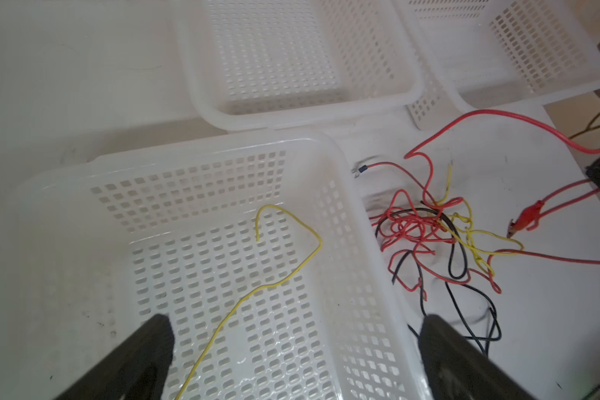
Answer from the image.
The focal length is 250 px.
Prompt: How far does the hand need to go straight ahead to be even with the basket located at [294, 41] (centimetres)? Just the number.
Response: 39.4

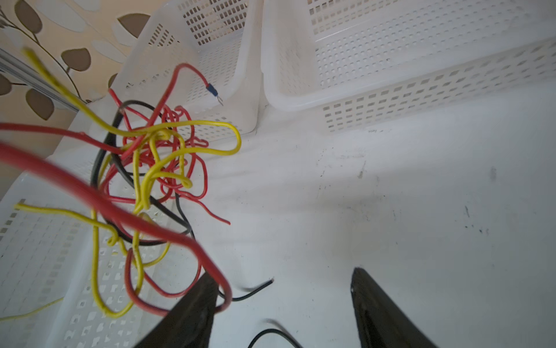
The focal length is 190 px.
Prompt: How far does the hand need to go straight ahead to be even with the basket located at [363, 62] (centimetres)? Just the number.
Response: 26.7

